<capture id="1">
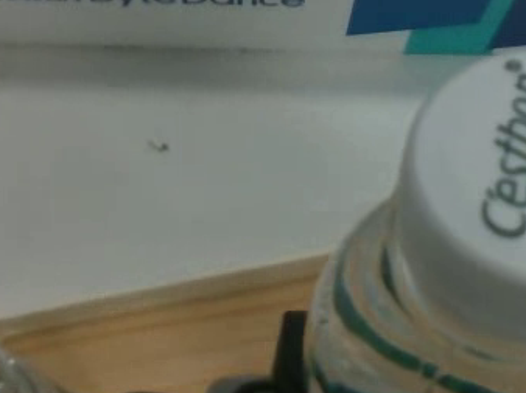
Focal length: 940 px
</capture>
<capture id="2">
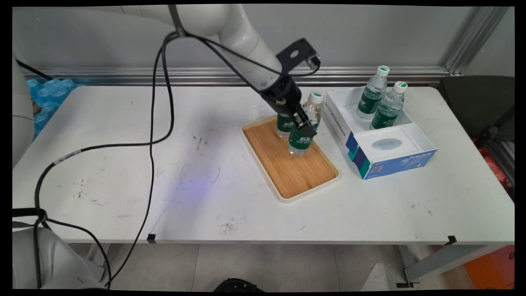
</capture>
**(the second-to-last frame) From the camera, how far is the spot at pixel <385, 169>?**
13.7 inches

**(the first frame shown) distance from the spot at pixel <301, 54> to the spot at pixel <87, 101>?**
3.3 inches

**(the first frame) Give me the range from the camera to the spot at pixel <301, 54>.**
14.2 inches

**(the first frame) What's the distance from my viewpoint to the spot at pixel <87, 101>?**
13.9 inches

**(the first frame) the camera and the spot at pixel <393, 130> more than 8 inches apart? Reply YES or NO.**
YES

